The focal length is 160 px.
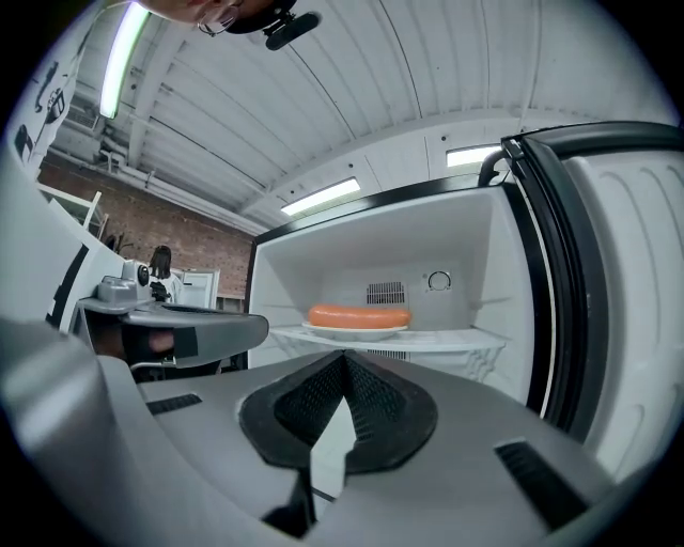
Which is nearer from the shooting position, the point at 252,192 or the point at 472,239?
the point at 472,239

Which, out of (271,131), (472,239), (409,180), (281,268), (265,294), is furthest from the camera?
(409,180)

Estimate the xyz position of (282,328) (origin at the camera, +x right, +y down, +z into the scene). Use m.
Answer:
(-0.115, 0.108, 0.288)

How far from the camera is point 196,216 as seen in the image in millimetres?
1996

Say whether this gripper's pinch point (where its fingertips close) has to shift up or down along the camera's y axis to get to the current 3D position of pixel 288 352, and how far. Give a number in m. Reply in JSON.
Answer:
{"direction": "down", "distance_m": 0.114}

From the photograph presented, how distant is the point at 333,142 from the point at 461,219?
195.6cm

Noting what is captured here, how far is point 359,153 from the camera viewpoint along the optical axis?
1.463 m

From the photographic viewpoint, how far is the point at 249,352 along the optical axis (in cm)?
24.0

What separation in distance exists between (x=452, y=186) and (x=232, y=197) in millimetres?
3163

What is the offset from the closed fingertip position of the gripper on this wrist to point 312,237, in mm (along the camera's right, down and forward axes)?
(-39, -105, 131)

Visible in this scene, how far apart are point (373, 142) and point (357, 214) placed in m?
1.700

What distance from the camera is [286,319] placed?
0.317m

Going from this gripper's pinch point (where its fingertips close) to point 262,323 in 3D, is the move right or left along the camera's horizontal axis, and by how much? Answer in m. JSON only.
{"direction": "left", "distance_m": 0.059}

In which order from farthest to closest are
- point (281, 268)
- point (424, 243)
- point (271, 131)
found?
point (271, 131) > point (281, 268) > point (424, 243)

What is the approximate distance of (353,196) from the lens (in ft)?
8.042

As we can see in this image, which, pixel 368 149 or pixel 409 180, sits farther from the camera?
pixel 409 180

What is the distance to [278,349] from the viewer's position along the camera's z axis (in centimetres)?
28.7

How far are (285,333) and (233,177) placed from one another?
8.761ft

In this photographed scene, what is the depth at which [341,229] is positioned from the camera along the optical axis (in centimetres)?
21.3

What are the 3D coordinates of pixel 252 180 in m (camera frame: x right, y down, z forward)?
(-1.312, -1.339, 1.980)

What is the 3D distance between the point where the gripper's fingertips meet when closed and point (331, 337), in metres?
0.119

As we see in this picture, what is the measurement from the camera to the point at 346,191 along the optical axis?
6.041ft

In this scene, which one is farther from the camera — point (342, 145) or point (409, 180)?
point (409, 180)

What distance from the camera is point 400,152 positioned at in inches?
62.34

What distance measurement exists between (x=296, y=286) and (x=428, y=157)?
2.225 metres

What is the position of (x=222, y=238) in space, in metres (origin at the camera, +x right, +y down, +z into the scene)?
(-2.101, -0.583, 2.413)

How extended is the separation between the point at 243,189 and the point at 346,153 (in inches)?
69.53
